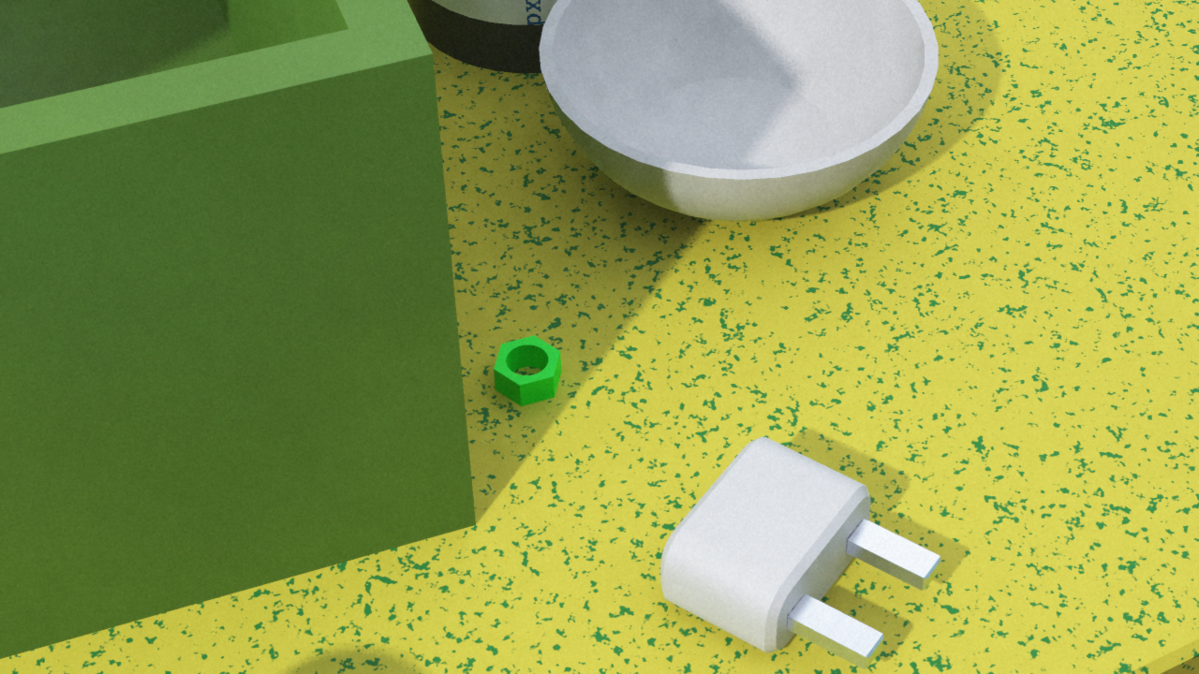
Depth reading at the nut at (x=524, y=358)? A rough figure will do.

I'd estimate 48 centimeters.

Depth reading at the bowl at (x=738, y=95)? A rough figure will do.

I'd estimate 53 centimeters.

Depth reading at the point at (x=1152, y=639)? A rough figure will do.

I'd estimate 42 centimeters.

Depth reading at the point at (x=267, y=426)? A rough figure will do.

I'd estimate 41 centimeters.

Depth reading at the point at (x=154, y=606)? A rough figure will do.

I'd estimate 43 centimeters.

